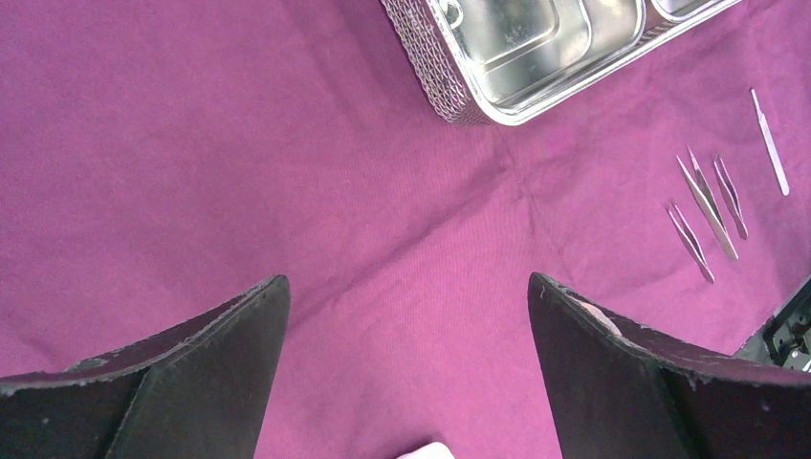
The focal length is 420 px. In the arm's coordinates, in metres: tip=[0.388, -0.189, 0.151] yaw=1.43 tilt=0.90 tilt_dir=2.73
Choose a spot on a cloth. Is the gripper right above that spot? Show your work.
Cloth: pixel (288, 143)
Going straight down, the gripper lands at: (343, 253)
Offset right in the image ~ -0.034 m
Offset up in the image ~ 0.071 m
Image right, in the arm's axes = (cos(yaw), sin(yaw)) = (cos(1.43), sin(1.43)) = (0.140, 0.990)
Image up, in the arm's axes = (-sin(yaw), cos(yaw)) = (-0.990, 0.140)
Move = offset right * image right + offset up * image up = -0.034 * (0.140, 0.990) + 0.071 * (-0.990, 0.140) = (-0.075, -0.024) m
Target = tip + move = (0.388, -0.189) + (-0.075, -0.024) = (0.313, -0.213) m
Distance to move = sqrt((-0.075)**2 + (-0.024)**2) = 0.079 m
Lined up (within 0.02 m)? 0.079 >= 0.02, so no
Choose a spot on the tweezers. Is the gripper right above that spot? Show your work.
Tweezers: pixel (709, 205)
Going straight down, the gripper lands at: (343, 253)
Offset right in the image ~ 0.358 m
Offset up in the image ~ 0.035 m
Image right, in the arm's axes = (cos(yaw), sin(yaw)) = (cos(1.43), sin(1.43)) = (0.140, 0.990)
Image up, in the arm's axes = (-sin(yaw), cos(yaw)) = (-0.990, 0.140)
Move = offset right * image right + offset up * image up = 0.358 * (0.140, 0.990) + 0.035 * (-0.990, 0.140) = (0.015, 0.359) m
Target = tip + move = (0.388, -0.189) + (0.015, 0.359) = (0.403, 0.170) m
Distance to move = sqrt(0.015**2 + 0.359**2) = 0.359 m
Lined up (within 0.02 m)? 0.359 >= 0.02, so no
